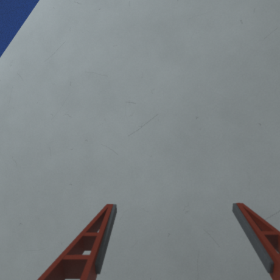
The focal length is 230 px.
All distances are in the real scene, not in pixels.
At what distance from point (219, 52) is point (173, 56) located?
0.106 ft

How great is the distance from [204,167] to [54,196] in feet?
0.375

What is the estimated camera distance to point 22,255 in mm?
181

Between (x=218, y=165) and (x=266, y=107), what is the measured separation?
0.045 meters

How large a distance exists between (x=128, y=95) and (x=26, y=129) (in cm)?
9.8

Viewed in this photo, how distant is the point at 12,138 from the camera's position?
21.1 cm

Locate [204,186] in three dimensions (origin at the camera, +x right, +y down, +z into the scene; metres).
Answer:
(0.040, 0.029, 0.140)

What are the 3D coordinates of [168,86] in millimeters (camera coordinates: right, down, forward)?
(21, -38, 163)

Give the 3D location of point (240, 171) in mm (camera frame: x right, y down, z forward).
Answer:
(60, 19, 134)

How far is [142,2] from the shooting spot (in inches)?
7.37

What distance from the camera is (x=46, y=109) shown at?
0.202 meters

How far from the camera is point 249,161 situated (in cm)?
13.3

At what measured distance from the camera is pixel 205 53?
0.158 meters

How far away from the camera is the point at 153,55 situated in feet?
0.568

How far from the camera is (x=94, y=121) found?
0.181 m

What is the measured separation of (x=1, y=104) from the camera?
22.5 cm

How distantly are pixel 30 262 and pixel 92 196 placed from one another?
69 mm
